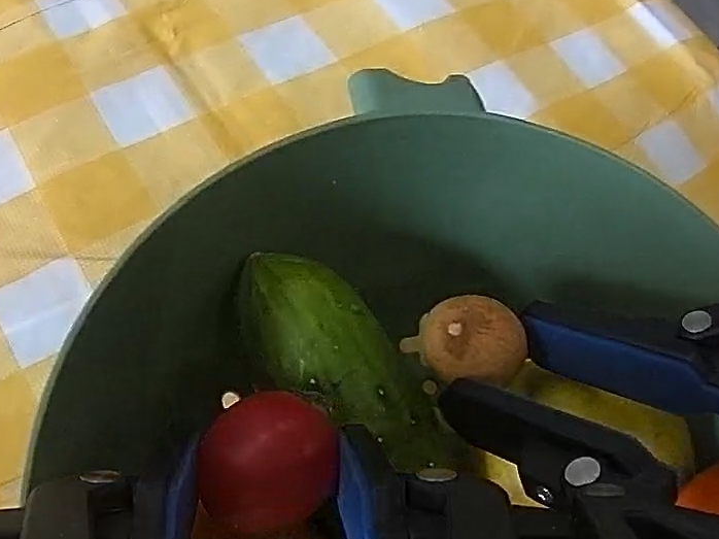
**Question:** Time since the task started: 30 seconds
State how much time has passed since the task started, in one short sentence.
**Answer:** 30 seconds have passed since the task started.

**Question:** Tell me if the small brown round fruit at 472,339 would slide into a 1 cm opening without touching the sides.
**Answer:** no

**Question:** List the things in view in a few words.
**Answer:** Green bowl, cucumber, red round item, brown round item, yellow item, orange item, gripper jaws, checkered tablecloth

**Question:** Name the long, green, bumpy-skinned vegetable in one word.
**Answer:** Cucumber

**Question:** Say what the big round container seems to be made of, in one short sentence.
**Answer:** It seems to be made of plastic.

**Question:** The small round red fruit at 268,473 vs the round green plastic bowl at 436,193, which is nearer the lens?
**Answer:** the small round red fruit

